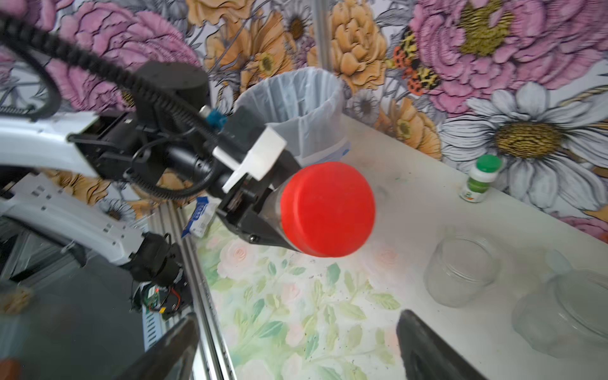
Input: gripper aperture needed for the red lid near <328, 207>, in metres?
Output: 0.067 m.
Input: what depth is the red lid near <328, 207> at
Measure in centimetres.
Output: 14.0 cm.
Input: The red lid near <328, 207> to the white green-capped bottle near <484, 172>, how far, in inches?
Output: 19.3 in.
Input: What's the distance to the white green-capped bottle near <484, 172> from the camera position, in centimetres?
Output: 44.9 cm.
